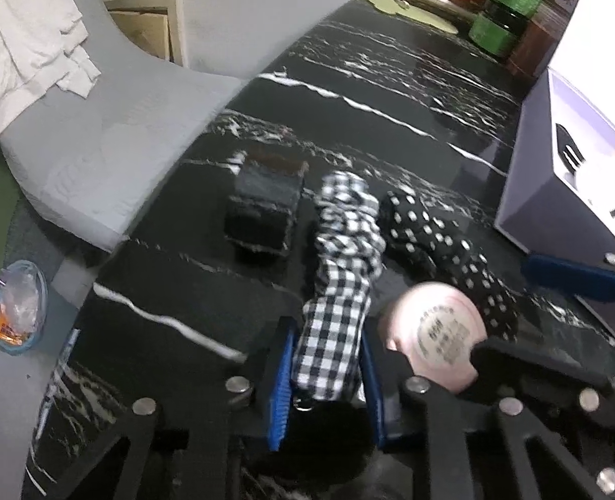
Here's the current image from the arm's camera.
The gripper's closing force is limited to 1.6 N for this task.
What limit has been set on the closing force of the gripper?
The closing force is limited to 1.6 N.

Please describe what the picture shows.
The picture shows a gripper above a black surface with white veins, with a checkered item between its fingers, a black block, a dark item with white dots and a pale pink object nearby, and a box at the right.

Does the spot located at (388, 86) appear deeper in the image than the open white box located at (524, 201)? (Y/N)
Y.

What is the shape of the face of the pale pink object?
Its face is round.

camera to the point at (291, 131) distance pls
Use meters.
0.185 metres.

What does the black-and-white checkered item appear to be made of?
It appears to be made of fabric.

